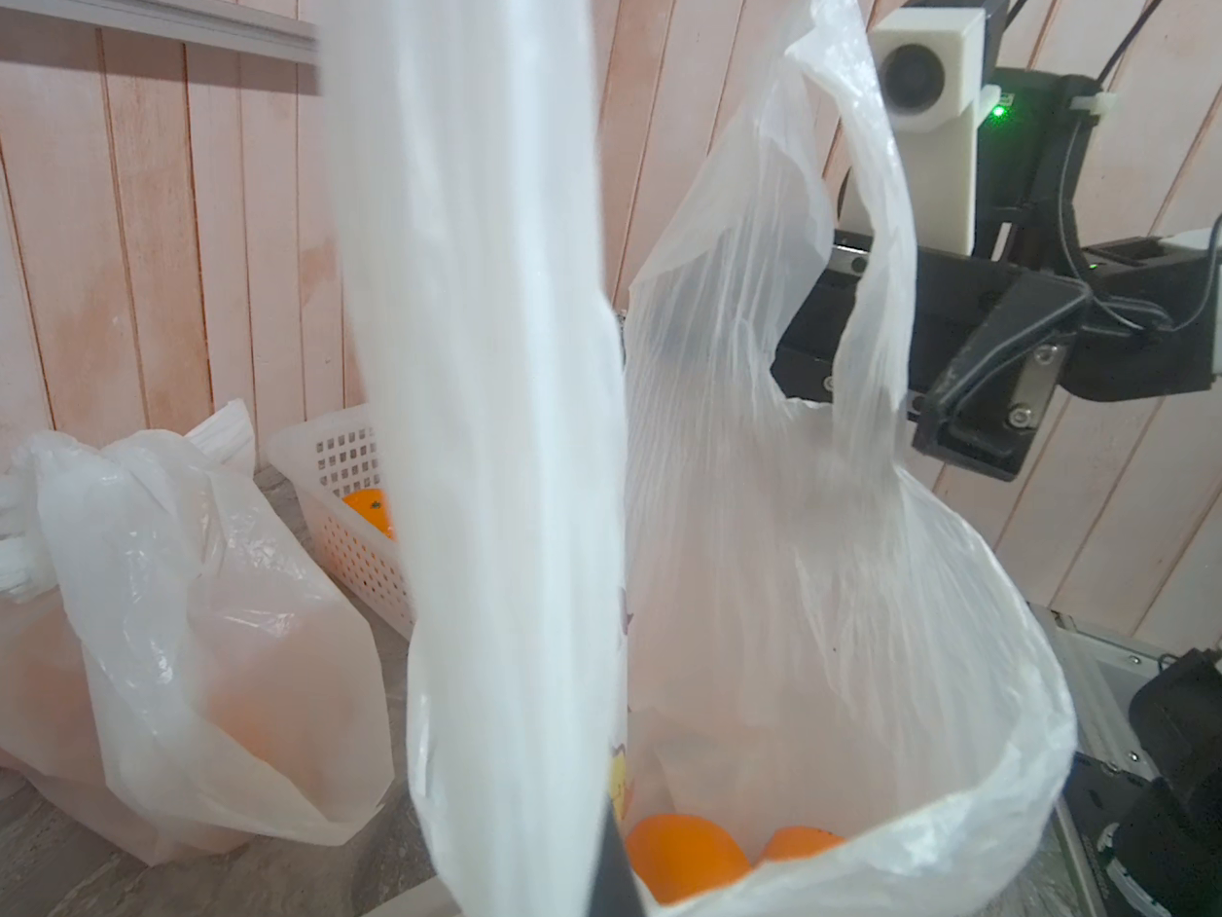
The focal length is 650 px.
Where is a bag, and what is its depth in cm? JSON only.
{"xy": [169, 678], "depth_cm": 26.4}
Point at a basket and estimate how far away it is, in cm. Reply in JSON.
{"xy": [325, 454], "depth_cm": 53.0}
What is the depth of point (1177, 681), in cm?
40.1
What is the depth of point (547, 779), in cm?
7.6
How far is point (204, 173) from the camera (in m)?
0.54
